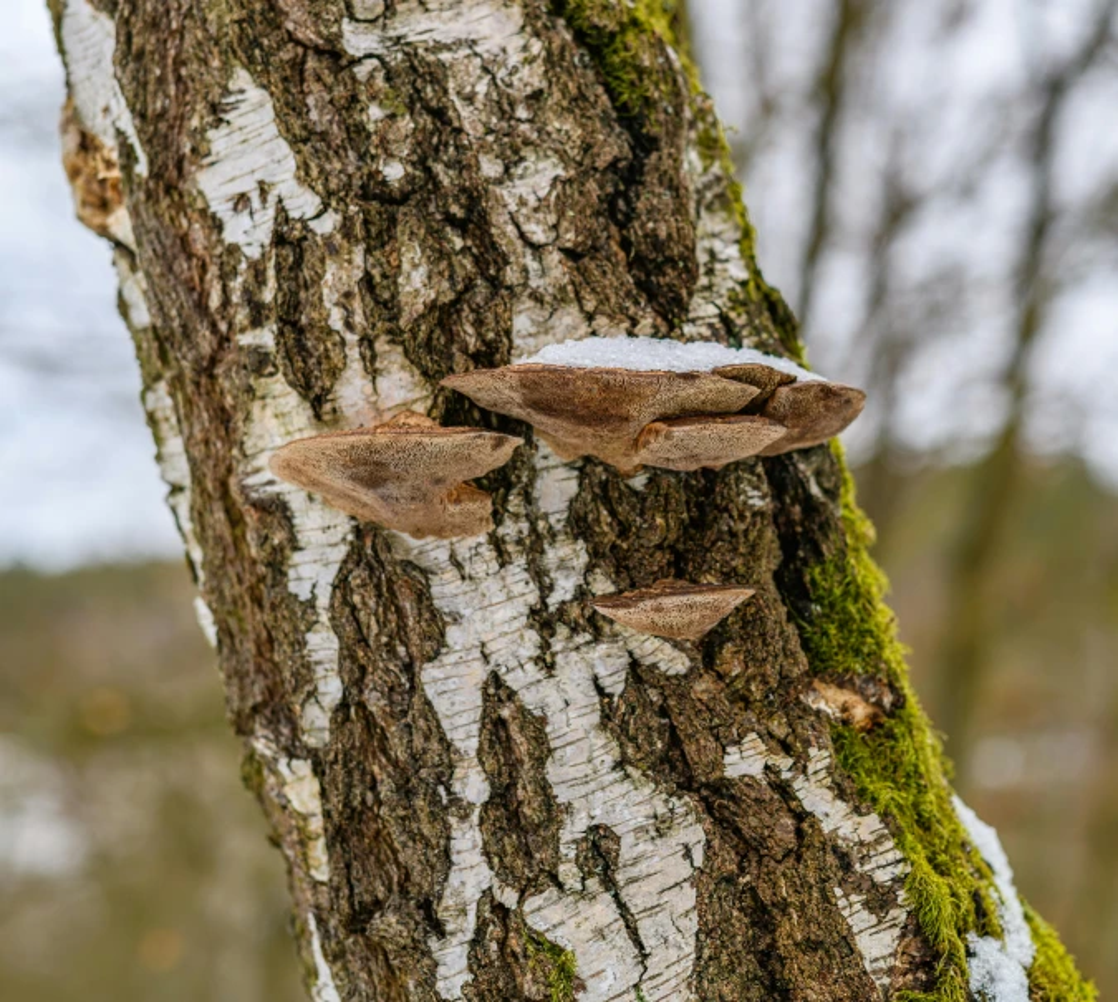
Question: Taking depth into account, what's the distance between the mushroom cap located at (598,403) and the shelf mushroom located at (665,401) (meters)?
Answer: about 0.025 m

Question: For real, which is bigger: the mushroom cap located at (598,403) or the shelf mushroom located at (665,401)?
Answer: the shelf mushroom

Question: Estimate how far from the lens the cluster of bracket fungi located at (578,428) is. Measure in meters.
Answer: about 0.389 m

